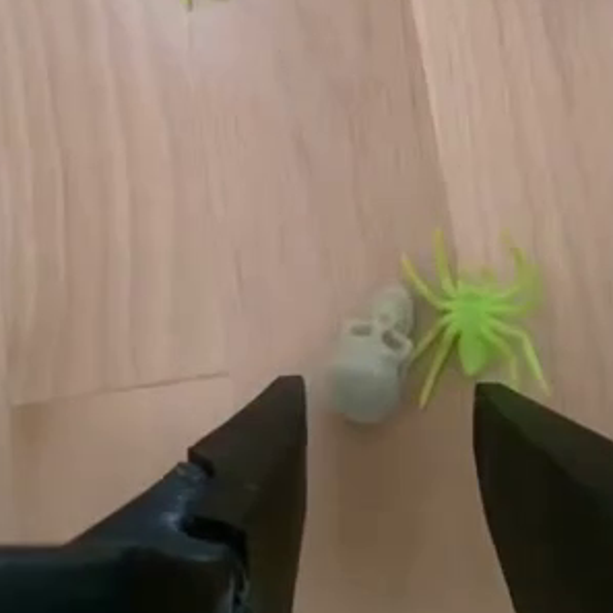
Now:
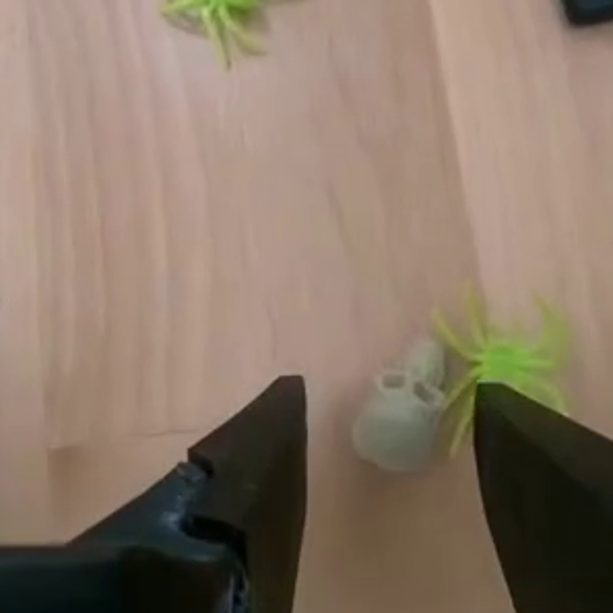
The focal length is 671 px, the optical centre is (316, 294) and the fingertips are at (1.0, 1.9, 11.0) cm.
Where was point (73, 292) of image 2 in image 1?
[33, 247]
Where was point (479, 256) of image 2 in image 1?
[449, 202]
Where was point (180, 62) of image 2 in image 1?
[140, 4]
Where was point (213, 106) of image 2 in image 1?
[175, 50]
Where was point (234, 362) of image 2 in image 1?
[200, 315]
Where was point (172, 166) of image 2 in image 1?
[133, 113]
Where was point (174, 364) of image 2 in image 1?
[139, 318]
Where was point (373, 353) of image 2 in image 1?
[340, 303]
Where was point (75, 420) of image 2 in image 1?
[38, 376]
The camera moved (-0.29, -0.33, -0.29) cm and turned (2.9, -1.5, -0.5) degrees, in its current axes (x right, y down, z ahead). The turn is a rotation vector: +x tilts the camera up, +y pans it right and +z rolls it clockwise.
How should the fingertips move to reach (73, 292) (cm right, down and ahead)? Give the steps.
Match in image 1: (33, 247)
Lens distortion: small
Without the rotation = (33, 247) rotated by (-2.9, 1.5, 0.5) degrees = (54, 279)
Shift in x = 54 - 73 = -19 px
Pixels from centre = 54 - 316 = -262 px
Depth = (focal length * move right - pixels from centre * move ahead) / shift = (671 * (-0.29) - (-262) * (-0.29)) / (-19) = (-194.59 - 75.98) / (-19) = -270.57 / (-19) = 14.2 cm
Right of the camera = (x - centre x) * depth / focal length = (73 - 316) * 14.2 / 671 = -5.1 cm
Down from the camera = (y - centre y) * depth / focal length = (292 - 294) * 14.2 / 671 = 0.0 cm
Offset = (right, down, depth) - fingertips = (-5.1, 0.0, 14.2) - (1.0, 1.9, 11.0) = (-6.1, -1.9, 3.2) cm
Is that point where the fingertips would close? no
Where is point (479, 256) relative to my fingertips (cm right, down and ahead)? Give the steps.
Match in image 1: (449, 202)
Lens distortion: small
Without the rotation = (449, 202) rotated by (-2.9, 1.5, 0.5) degrees = (467, 237)
Shift in y = 237 - 256 = -19 px
Pixels from centre = 237 - 294 = -57 px
Depth = (focal length * move down - pixels from centre * move ahead) / shift = (671 * (-0.33) - (-57) * (-0.29)) / (-19) = (-221.43 - 16.53) / (-19) = -237.96 / (-19) = 12.5 cm
Right of the camera = (x - centre x) * depth / focal length = (479 - 316) * 12.5 / 671 = 3.0 cm
Down from the camera = (y - centre y) * depth / focal length = (256 - 294) * 12.5 / 671 = -0.7 cm
Offset = (right, down, depth) - fingertips = (3.0, -0.7, 12.5) - (1.0, 1.9, 11.0) = (2.0, -2.6, 1.5) cm
Is that point where the fingertips would close? no
